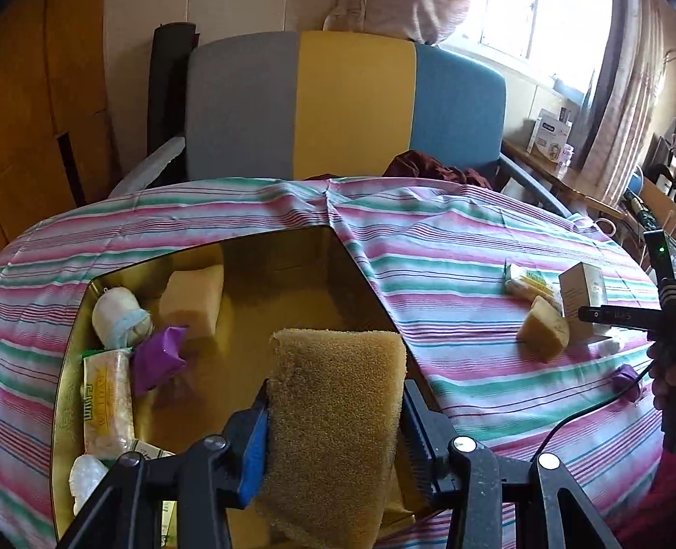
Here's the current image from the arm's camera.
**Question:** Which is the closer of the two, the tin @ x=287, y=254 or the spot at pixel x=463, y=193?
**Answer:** the tin @ x=287, y=254

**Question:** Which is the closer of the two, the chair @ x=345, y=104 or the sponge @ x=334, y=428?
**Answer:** the sponge

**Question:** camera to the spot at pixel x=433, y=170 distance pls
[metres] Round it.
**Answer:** Estimated at 0.69 metres.

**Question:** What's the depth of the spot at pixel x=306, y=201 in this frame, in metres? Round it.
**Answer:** Depth: 0.44 metres.

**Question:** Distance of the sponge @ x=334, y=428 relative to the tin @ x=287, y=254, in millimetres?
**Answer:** Somewhere around 244 millimetres.

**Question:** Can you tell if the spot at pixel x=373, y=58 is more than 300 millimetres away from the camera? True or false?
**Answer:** True.

